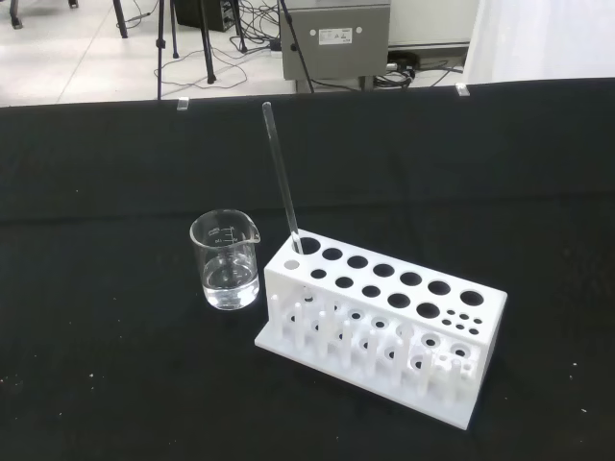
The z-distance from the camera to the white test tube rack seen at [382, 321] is 560 mm.
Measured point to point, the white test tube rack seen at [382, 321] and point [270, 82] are 2335 mm apart.
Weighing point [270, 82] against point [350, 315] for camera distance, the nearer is point [350, 315].
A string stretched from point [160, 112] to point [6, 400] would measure 579 mm.
